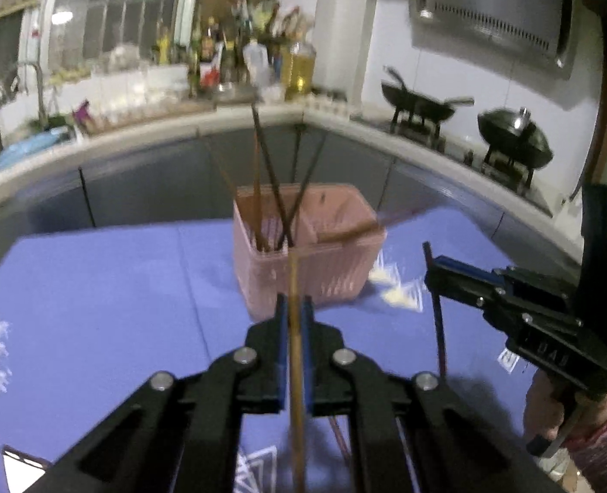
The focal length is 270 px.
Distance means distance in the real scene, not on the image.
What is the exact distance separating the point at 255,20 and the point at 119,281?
1179 mm

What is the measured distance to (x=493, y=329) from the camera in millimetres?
343

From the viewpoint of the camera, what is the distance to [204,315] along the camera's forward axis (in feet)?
0.940

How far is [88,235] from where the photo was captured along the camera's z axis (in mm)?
347

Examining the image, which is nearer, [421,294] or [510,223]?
[421,294]

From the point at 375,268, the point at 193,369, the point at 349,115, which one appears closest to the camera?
the point at 193,369

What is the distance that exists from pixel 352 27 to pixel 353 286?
1.295m

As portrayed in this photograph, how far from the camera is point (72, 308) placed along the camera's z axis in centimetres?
23.4

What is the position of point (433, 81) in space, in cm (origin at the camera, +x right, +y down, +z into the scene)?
(61.3, -75.7, 95.3)

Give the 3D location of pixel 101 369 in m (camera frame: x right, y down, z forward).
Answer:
(-0.208, 0.130, 0.195)

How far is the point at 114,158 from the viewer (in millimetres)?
479

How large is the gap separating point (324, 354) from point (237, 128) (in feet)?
2.518

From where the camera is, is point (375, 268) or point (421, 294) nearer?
point (421, 294)

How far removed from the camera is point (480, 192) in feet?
1.987

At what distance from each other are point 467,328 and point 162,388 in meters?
0.412

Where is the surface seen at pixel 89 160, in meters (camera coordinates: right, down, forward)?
(-0.471, -0.191, 0.425)

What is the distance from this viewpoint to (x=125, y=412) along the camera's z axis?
0.165 ft

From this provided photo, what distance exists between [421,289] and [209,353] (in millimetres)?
322

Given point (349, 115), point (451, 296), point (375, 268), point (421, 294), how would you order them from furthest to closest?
point (349, 115)
point (375, 268)
point (421, 294)
point (451, 296)

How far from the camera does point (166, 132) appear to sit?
1.804 feet

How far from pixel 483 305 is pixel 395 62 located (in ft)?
4.350

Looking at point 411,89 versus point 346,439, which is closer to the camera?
point 346,439

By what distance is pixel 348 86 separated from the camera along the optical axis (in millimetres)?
1139
